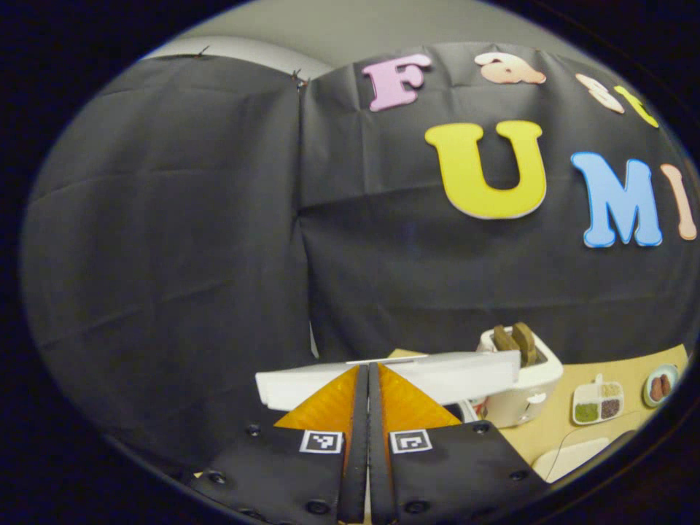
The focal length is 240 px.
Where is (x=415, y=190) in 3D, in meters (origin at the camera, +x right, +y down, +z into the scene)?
(0.192, -0.242, 0.637)

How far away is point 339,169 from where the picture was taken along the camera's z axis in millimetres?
769

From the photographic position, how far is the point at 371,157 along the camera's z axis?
2.283ft

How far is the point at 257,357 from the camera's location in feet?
2.280

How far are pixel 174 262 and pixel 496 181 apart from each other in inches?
36.75

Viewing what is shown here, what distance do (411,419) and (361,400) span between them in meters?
0.029

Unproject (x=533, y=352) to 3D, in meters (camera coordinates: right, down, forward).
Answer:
(0.342, 0.194, 0.306)

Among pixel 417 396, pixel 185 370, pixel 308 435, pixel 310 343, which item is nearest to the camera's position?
pixel 308 435

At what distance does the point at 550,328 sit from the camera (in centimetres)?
46.3

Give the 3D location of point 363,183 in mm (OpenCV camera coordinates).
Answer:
(41, -296, 726)

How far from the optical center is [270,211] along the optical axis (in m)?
0.783

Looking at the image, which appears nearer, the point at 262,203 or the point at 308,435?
the point at 308,435

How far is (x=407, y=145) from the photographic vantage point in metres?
0.624

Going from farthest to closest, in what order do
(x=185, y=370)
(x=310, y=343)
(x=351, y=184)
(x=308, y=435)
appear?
1. (x=310, y=343)
2. (x=351, y=184)
3. (x=185, y=370)
4. (x=308, y=435)

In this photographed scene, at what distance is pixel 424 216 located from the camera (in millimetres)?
636

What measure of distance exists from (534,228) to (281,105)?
1.115 m

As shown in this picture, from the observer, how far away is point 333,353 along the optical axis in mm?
915

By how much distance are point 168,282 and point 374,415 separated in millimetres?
679

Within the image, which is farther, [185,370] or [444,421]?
[185,370]

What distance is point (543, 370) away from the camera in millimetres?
262

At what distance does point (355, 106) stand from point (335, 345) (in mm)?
1080

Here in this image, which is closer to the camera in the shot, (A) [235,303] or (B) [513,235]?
(B) [513,235]

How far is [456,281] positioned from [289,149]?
0.850 metres
